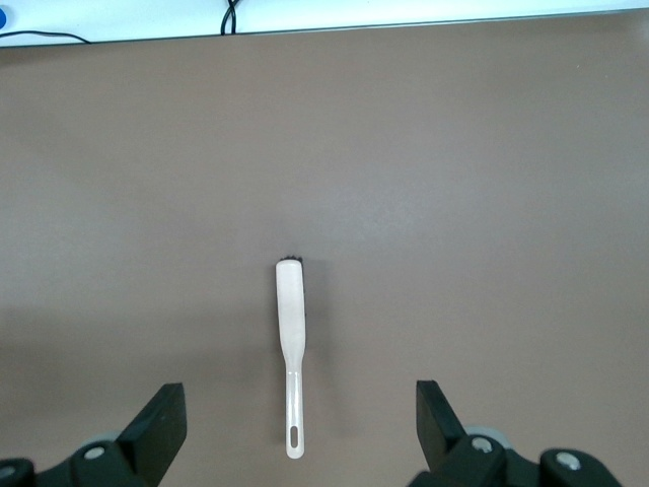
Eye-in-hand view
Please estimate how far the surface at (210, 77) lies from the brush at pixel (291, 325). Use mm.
Around 412 mm, point to point.
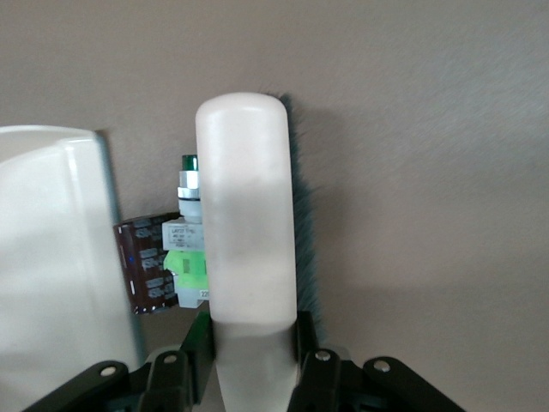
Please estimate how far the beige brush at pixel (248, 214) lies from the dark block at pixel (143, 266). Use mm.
Around 83 mm, point to point.
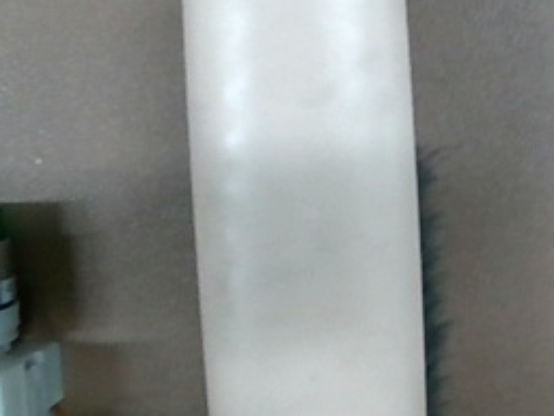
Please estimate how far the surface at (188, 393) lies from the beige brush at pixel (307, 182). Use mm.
Around 83 mm, point to point.
